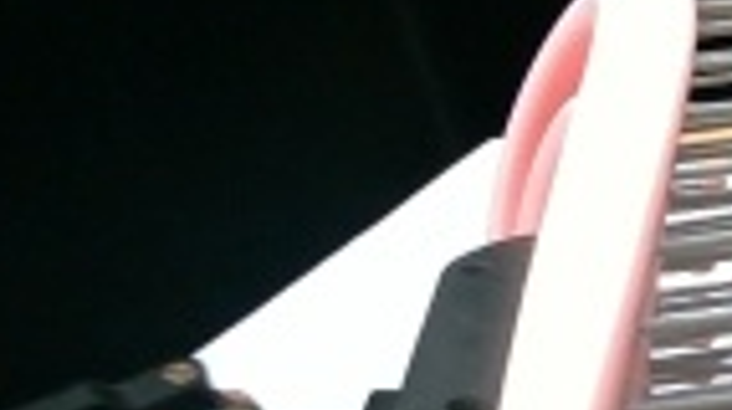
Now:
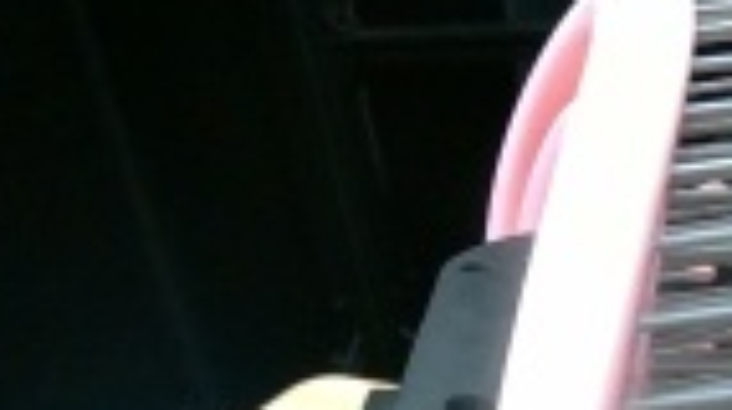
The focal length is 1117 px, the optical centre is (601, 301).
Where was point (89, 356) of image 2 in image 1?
[353, 120]
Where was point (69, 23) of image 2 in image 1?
out of view
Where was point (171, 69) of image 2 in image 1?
out of view
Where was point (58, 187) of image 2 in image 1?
out of view
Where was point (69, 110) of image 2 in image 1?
out of view
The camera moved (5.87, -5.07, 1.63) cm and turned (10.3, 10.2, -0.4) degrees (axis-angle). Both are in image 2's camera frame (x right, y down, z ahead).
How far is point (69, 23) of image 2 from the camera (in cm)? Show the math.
Match in image 1: out of view, so can't triangulate
Depth by eye: about 132.0 cm
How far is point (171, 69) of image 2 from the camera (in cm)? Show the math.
Match in image 1: out of view, so can't triangulate
Depth by eye: about 145.2 cm
